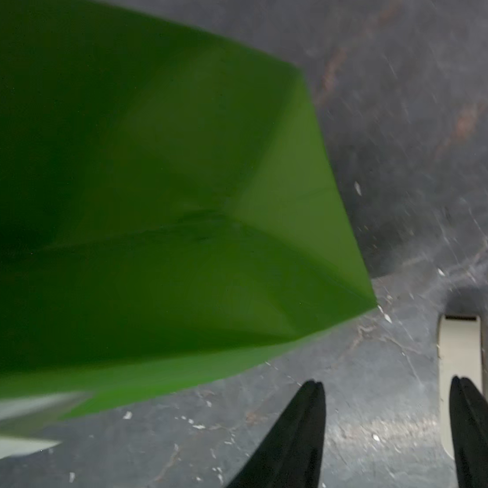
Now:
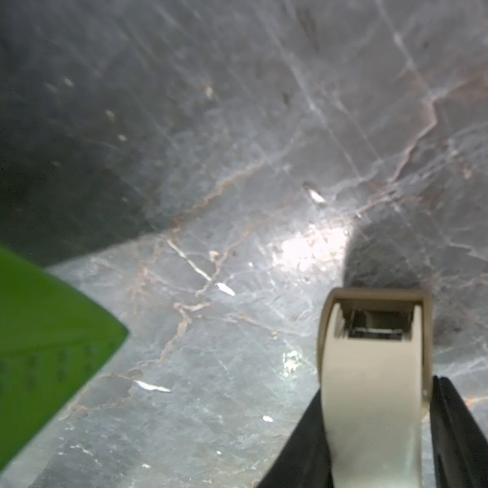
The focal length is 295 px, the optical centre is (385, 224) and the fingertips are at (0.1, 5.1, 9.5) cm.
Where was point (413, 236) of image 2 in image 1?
[480, 293]
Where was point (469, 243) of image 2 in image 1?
out of view
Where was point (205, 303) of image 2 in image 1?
[374, 327]
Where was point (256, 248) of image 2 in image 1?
[409, 295]
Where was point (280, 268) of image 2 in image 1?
[417, 306]
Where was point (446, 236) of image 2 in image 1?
out of view
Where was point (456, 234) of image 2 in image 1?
out of view
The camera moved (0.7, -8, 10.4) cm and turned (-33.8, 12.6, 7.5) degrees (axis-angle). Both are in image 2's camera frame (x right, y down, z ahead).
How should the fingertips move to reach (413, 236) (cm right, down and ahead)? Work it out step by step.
Same point in image 1: (480, 293)
Lens distortion: small, but non-square pixels can throw off triangulation
Depth by eye ≈ 7.7 cm
Right of the camera = (x − centre x) × depth / focal length = (413 − 385) × 7.7 / 295 = 0.7 cm
Down from the camera = (y − centre y) × depth / focal length = (236 − 224) × 7.7 / 295 = 0.3 cm
From the fingertips = (right, down, depth) − fingertips = (0.7, 0.3, 7.7) − (0.1, 5.1, 9.5) = (0.6, -4.8, -1.8) cm
Between the fingers? no
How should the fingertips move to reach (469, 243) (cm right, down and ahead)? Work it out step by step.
Same point in image 1: out of view, so can't triangulate
Depth by eye ≈ 7.6 cm
Right of the camera = (x − centre x) × depth / focal length = (469 − 385) × 7.6 / 295 = 2.2 cm
Down from the camera = (y − centre y) × depth / focal length = (243 − 224) × 7.6 / 295 = 0.5 cm
From the fingertips = (right, down, depth) − fingertips = (2.2, 0.5, 7.6) − (0.1, 5.1, 9.5) = (2.1, -4.6, -1.9) cm
Between the fingers? no
